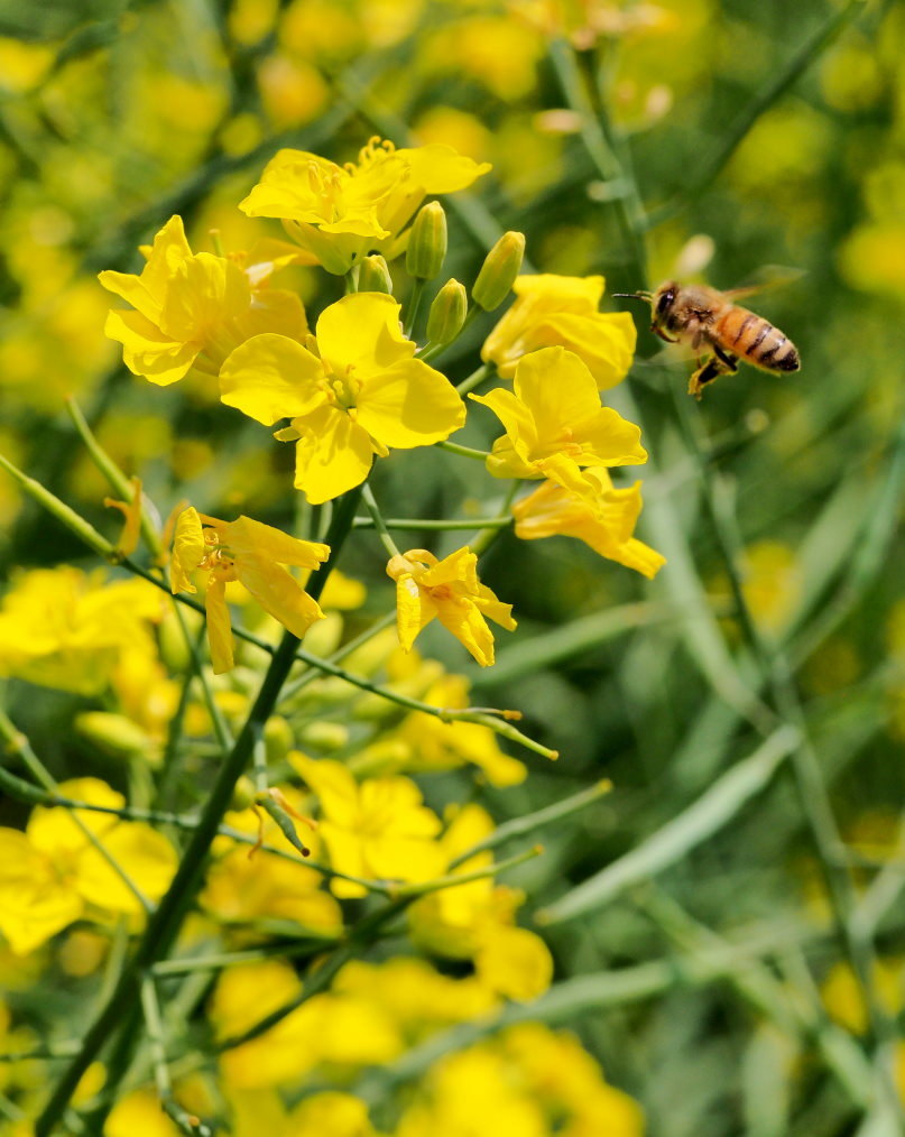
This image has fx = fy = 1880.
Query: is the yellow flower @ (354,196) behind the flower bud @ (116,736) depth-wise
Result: nope
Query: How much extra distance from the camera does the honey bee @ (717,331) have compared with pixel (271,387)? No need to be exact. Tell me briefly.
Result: 0.04 meters, approximately.
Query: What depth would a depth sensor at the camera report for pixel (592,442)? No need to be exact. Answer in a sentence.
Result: It's 0.13 meters away.
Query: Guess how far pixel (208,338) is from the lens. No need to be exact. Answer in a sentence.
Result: I'd estimate 0.13 meters.
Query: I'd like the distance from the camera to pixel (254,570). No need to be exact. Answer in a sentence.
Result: I'd estimate 0.12 meters.
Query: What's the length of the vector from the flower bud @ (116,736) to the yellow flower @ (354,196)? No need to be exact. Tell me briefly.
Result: Around 0.05 meters, point to point.
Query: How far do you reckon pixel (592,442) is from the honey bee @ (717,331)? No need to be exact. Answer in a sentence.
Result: I get 0.04 meters.
